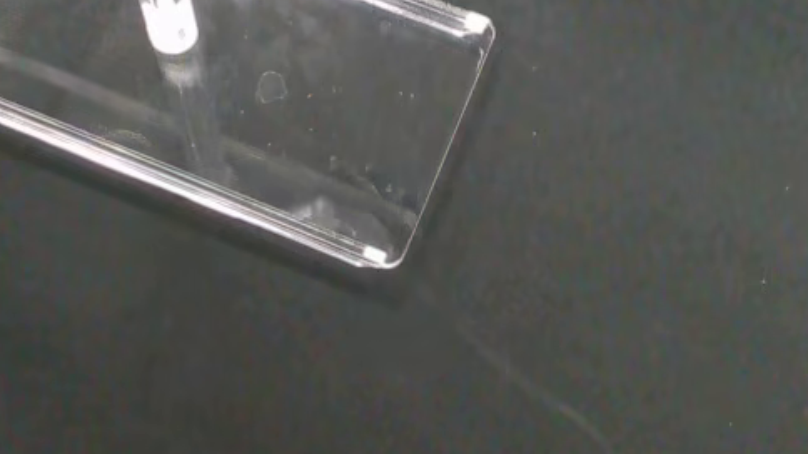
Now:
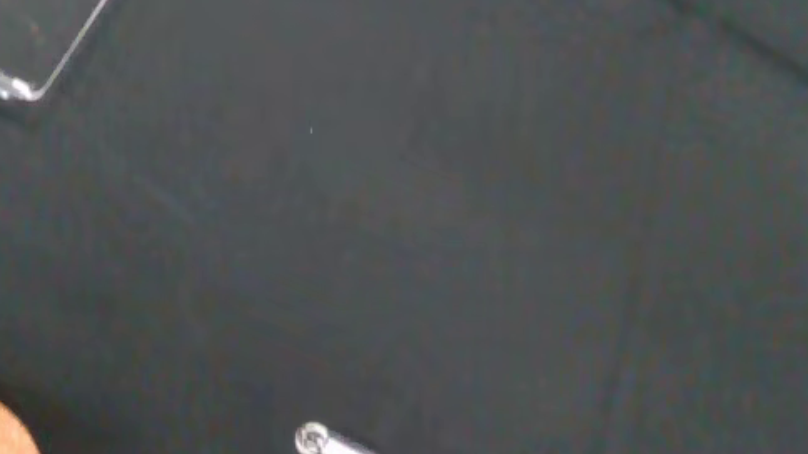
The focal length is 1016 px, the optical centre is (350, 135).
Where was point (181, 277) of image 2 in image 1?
out of view
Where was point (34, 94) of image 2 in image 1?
[391, 262]
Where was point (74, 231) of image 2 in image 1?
[469, 444]
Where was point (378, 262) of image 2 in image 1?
out of view
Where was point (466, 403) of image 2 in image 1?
out of view
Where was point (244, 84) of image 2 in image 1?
[661, 199]
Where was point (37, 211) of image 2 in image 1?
[419, 421]
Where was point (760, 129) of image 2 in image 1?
out of view
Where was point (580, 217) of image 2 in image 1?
out of view
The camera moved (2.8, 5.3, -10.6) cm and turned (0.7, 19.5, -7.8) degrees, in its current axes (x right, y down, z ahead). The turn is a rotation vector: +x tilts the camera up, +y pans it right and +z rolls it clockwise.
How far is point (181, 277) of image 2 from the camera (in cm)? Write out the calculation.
Match in image 1: out of view, so can't triangulate
Estimated depth ≈ 40.2 cm
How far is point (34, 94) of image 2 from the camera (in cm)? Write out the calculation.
Match in image 1: (391, 262)
Lens distortion: small
With the camera's turn undone = (391, 262) rotated by (-0.7, -19.5, 7.8) degrees = (17, 261)
Disparity in y = 261 - 94 = 167 px
Pixels from centre = 261 - 135 = 126 px
Depth = (focal length · move down - pixels from centre · move ahead) / disparity = (1016 · 5.3 - 126 · (-10.6)) / 167 = (5384.8 - (-1335.6)) / 167 = 6720.4 / 167 = 40.2 cm
